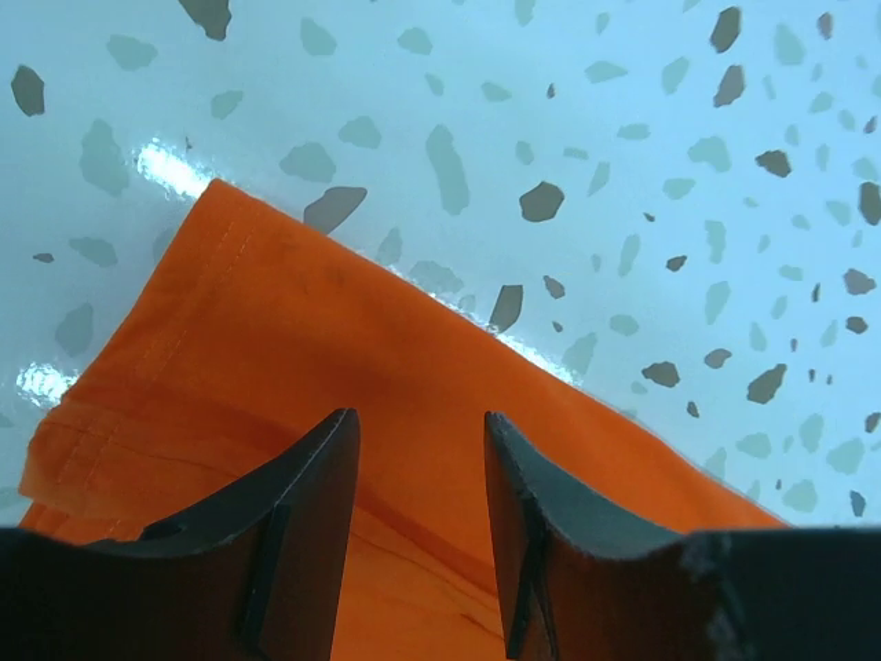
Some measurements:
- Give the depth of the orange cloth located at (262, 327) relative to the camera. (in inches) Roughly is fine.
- approximately 7 inches
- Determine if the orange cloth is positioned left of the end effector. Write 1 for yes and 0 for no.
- 1
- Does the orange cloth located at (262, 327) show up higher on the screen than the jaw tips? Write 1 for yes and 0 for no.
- 1
